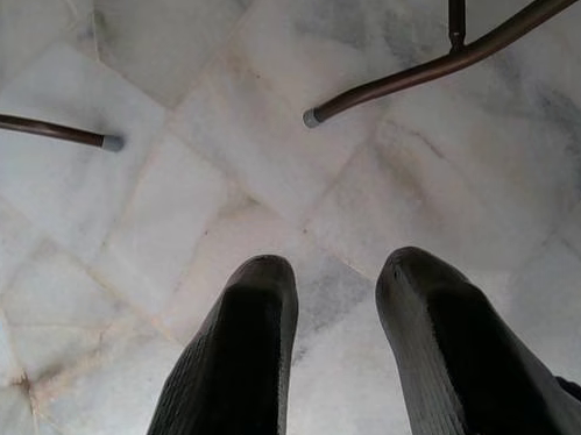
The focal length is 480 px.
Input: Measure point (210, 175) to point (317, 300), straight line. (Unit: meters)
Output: 0.246 m
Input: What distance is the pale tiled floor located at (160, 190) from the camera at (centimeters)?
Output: 73.6 cm
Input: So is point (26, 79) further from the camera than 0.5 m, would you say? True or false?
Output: true
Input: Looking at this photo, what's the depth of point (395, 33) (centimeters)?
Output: 67.3 cm
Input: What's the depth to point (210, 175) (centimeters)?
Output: 71.8 cm
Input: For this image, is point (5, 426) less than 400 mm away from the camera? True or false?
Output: false
